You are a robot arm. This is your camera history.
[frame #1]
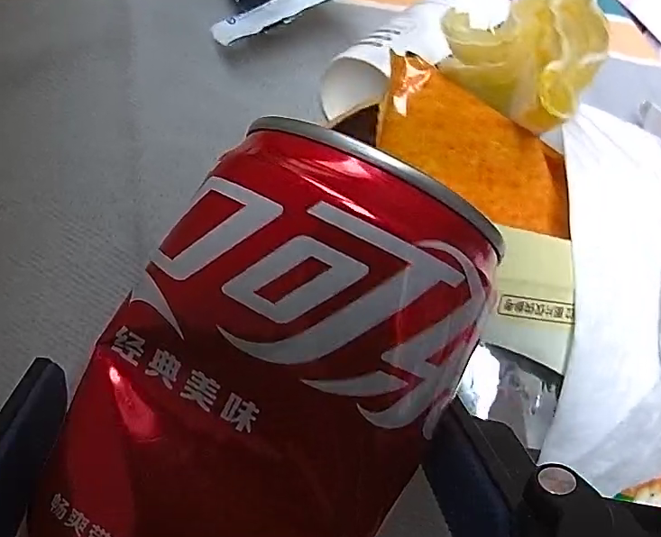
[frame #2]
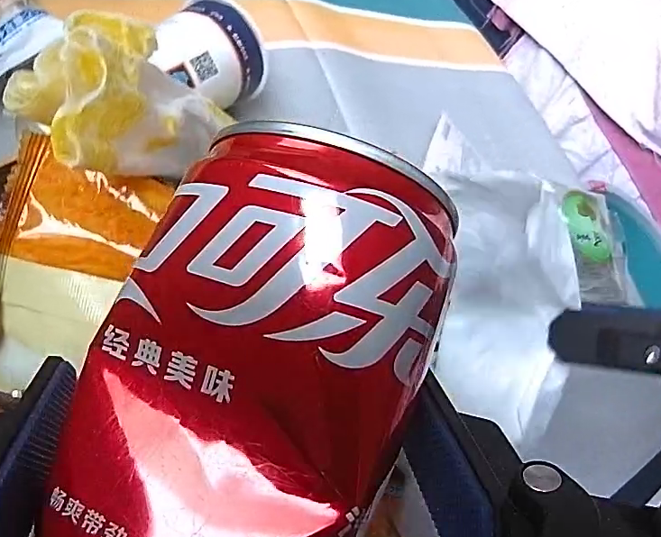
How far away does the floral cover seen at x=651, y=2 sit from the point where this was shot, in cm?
59.8 cm
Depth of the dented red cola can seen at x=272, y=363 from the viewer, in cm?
8.4 cm
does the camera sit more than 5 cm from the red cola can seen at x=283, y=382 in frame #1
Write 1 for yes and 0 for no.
1
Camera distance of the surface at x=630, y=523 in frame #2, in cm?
7.6 cm
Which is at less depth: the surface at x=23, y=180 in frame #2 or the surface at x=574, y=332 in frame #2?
the surface at x=23, y=180 in frame #2
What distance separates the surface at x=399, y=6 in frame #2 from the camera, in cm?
41.1 cm
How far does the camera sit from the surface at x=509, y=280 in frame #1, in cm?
14.6 cm
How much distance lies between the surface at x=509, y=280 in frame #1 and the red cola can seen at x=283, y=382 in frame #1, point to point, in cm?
8.9 cm
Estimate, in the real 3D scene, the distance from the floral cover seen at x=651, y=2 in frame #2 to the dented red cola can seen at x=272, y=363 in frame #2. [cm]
77.6 cm
